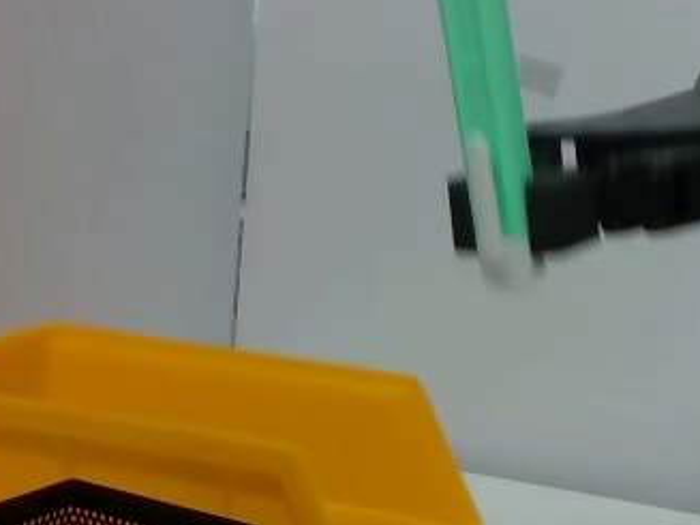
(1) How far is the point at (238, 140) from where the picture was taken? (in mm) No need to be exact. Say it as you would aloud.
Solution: Eight hundred eighty-two millimetres.
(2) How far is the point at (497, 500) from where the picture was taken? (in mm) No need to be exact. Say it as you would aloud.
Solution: Seven hundred ninety millimetres.
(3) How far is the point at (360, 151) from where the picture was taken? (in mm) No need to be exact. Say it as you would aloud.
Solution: Eight hundred sixty-seven millimetres.
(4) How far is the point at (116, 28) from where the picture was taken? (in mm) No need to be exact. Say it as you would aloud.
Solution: Seven hundred thirty-three millimetres.
